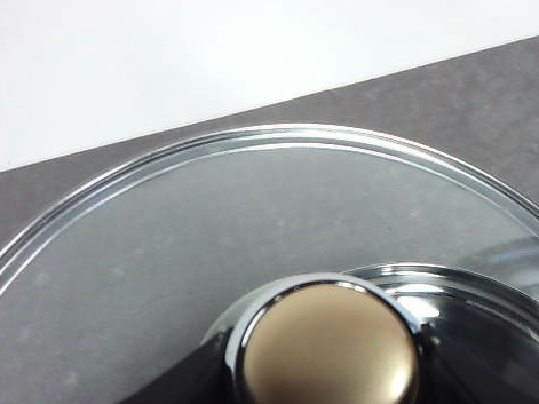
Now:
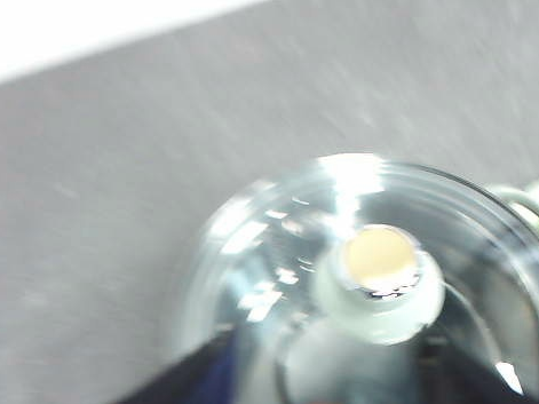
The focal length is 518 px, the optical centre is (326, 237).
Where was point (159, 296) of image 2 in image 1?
hidden
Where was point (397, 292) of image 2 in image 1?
out of view
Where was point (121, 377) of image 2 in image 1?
out of view
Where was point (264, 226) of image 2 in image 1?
hidden
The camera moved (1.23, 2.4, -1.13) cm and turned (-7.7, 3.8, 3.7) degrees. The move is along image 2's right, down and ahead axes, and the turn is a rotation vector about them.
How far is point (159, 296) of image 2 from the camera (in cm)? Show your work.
Same point in image 1: hidden, so can't triangulate
Depth by eye ≈ 47.5 cm
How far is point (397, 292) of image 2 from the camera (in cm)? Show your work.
Same point in image 1: out of view, so can't triangulate
Depth by eye ≈ 26.6 cm
